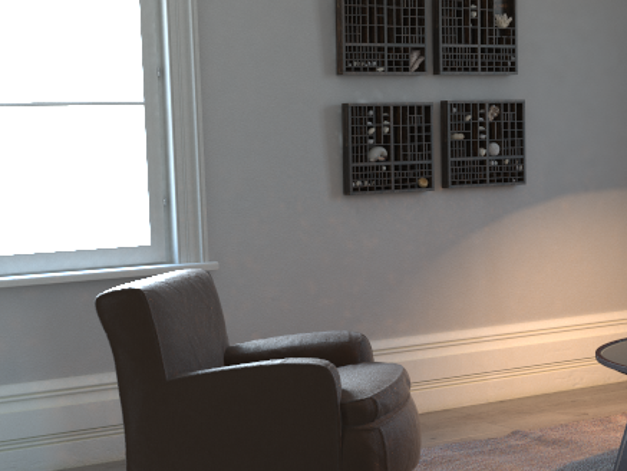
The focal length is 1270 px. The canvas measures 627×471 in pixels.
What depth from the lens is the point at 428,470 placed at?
15.4ft

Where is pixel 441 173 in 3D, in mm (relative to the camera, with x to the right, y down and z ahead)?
(606, -297, 6048)

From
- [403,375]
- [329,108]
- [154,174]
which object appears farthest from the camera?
[329,108]

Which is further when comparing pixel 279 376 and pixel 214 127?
pixel 214 127

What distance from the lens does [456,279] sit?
20.0ft

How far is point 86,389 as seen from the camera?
5.14 m

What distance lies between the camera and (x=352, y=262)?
5.80 meters

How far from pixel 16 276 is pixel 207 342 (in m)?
1.04

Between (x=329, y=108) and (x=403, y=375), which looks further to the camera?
(x=329, y=108)

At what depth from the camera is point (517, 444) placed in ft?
16.6

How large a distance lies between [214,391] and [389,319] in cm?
208

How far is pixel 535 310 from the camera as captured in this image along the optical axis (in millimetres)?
6351

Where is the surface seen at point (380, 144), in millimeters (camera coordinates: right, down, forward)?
(307, -416, 5789)

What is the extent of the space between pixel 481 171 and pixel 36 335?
7.49 ft

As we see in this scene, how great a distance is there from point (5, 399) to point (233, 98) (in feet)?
5.20

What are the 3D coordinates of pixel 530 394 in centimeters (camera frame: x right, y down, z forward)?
(106, 77, 628)

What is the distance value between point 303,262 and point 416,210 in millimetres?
656

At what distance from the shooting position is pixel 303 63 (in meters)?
5.66

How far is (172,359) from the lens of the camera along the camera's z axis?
4.03m

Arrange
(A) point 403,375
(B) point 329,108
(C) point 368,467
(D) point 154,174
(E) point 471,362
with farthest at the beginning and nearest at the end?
(E) point 471,362, (B) point 329,108, (D) point 154,174, (A) point 403,375, (C) point 368,467

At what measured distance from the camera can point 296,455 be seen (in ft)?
12.8

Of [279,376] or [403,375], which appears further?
[403,375]

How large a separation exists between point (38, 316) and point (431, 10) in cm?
236
